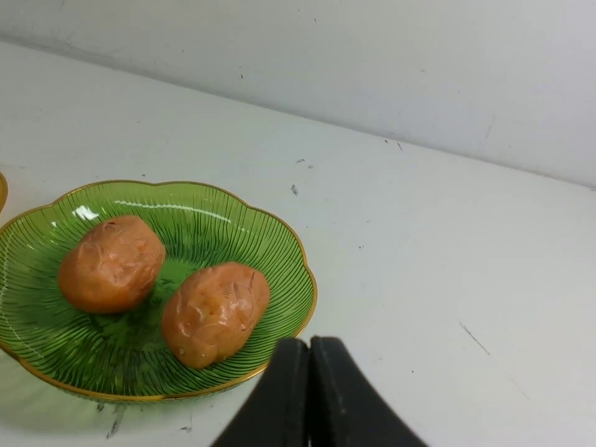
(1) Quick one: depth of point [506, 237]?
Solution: 63.5 cm.
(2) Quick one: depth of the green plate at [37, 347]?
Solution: 39.3 cm.
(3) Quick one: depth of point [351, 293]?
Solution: 51.1 cm.
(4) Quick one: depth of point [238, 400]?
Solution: 39.7 cm.
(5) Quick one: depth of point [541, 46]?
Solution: 67.9 cm.
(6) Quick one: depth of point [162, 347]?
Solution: 41.9 cm.
